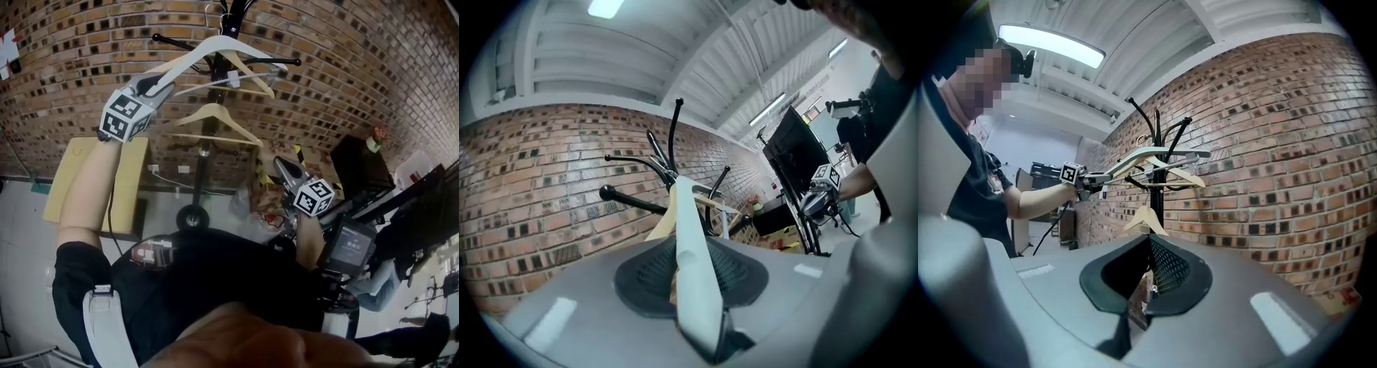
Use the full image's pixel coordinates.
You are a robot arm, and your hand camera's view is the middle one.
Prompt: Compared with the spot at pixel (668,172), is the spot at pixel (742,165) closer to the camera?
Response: no

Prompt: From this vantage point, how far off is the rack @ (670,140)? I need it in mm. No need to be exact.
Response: Around 290 mm.

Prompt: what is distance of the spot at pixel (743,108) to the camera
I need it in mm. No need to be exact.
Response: 2270 mm.

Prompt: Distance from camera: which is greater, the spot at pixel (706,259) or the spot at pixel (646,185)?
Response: Farther: the spot at pixel (646,185)

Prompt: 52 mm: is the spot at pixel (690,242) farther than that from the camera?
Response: yes

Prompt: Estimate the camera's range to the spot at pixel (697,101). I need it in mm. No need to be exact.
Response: Its depth is about 1605 mm.

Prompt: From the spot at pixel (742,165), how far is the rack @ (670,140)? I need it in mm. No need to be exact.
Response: Roughly 2031 mm in a straight line.

